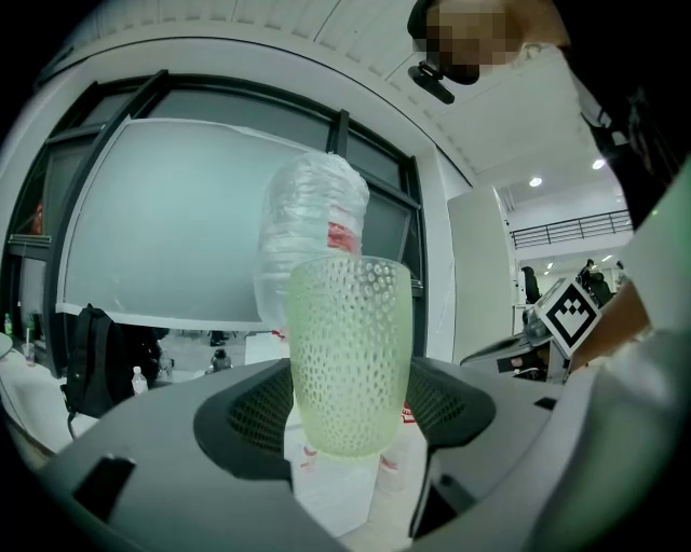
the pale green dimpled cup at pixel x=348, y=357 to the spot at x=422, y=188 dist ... 6.0 ft.
